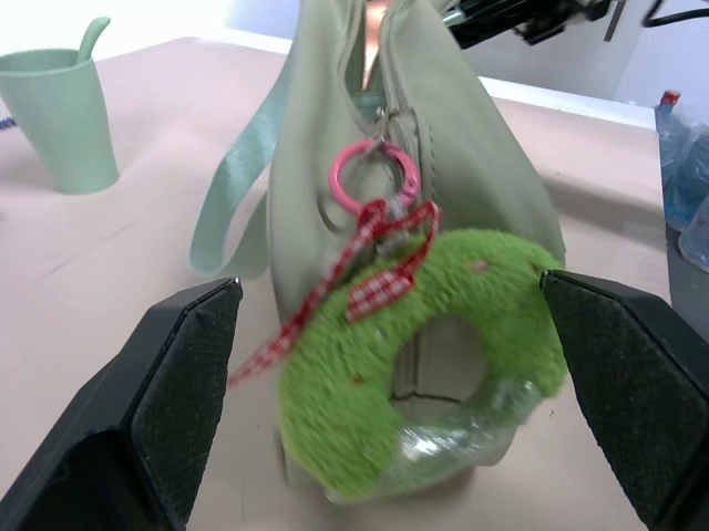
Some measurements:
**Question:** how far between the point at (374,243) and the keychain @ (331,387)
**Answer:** 3.7 centimetres

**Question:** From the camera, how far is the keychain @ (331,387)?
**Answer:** 10.2 centimetres

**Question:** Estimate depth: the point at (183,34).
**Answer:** 79.3 centimetres

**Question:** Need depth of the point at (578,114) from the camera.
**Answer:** 58.9 centimetres

